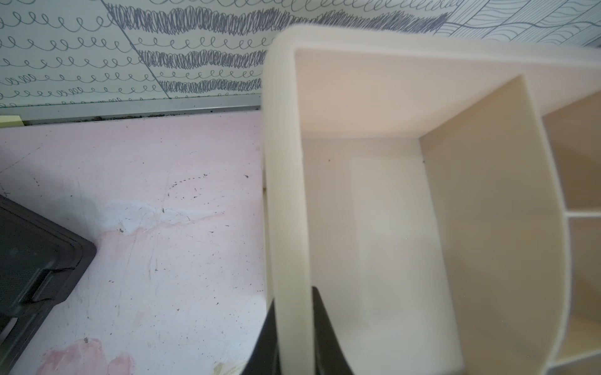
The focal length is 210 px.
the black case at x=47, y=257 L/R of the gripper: left
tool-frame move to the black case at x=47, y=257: left: 26.1 cm, down: 7.7 cm, forward: 10.1 cm
